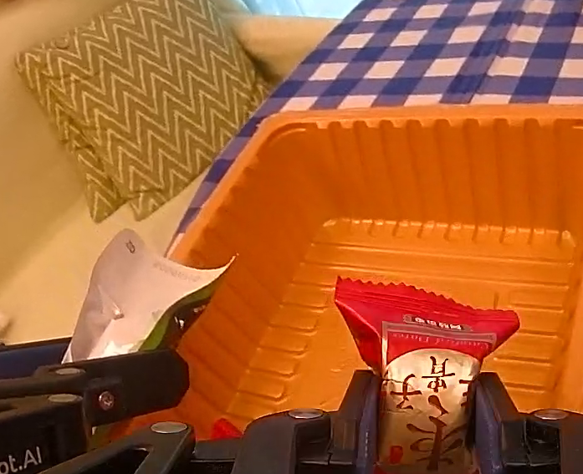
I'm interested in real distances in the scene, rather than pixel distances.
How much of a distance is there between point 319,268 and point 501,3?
328mm

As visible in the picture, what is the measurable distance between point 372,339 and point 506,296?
185 millimetres

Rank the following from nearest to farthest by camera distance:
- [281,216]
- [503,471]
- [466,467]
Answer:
1. [503,471]
2. [466,467]
3. [281,216]

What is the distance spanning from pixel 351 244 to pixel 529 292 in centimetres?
11.5

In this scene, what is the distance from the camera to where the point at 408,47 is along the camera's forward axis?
524 millimetres

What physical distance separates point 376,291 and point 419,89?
13.69 inches

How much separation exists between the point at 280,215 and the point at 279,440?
11.19 inches

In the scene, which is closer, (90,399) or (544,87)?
(90,399)

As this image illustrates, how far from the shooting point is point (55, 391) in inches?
5.62

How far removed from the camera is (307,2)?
1.278 metres

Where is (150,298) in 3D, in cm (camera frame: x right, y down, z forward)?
(-4.9, 2.1, 21.1)

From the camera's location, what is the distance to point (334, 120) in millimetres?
355

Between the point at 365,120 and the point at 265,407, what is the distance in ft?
0.538

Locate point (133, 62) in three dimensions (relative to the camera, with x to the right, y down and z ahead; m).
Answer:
(-0.308, -0.323, 1.127)

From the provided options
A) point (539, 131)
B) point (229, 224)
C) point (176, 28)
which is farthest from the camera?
point (176, 28)

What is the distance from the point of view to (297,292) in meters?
0.363

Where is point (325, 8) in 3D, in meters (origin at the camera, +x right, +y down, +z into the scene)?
(0.059, -0.478, 1.257)

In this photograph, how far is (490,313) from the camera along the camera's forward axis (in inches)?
5.78

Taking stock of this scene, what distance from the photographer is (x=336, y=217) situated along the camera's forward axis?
0.392 metres

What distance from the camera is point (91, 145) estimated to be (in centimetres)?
117.4

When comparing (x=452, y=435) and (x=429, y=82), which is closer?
(x=452, y=435)

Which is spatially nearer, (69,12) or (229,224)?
(229,224)

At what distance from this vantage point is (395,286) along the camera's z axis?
0.153m
